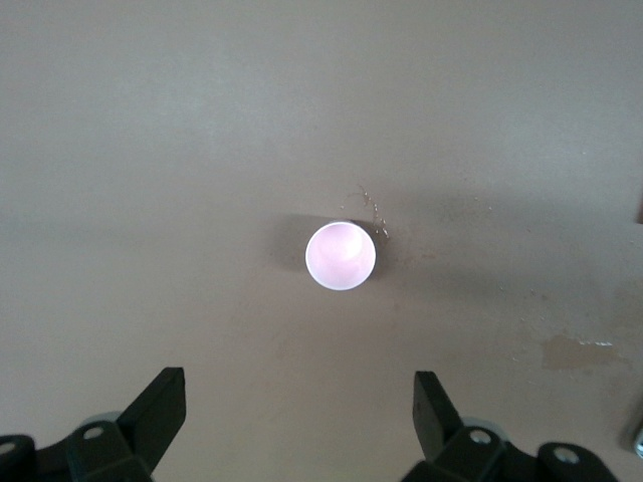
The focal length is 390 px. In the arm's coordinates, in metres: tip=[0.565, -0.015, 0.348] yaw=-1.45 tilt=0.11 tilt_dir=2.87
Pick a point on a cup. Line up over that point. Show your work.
Cup: at (342, 256)
Where the gripper would land: (327, 243)
Error right in the image ~ 0.018 m
Error up in the image ~ -0.017 m
Image right, in the arm's axes = (cos(yaw), sin(yaw)) = (cos(-1.45), sin(-1.45)) = (0.121, -0.993)
Image up, in the arm's axes = (-sin(yaw), cos(yaw)) = (0.993, 0.121)
Move = error right * image right + error up * image up = 0.018 * (0.121, -0.993) + (-0.017) * (0.993, 0.121) = (-0.015, -0.020) m
Goal = tip + move = (0.565, -0.015) + (-0.015, -0.020) = (0.550, -0.035) m
Distance to move = sqrt((-0.015)**2 + (-0.020)**2) = 0.025 m
Lined up already (within 0.02 m)? 0.025 >= 0.02, so no
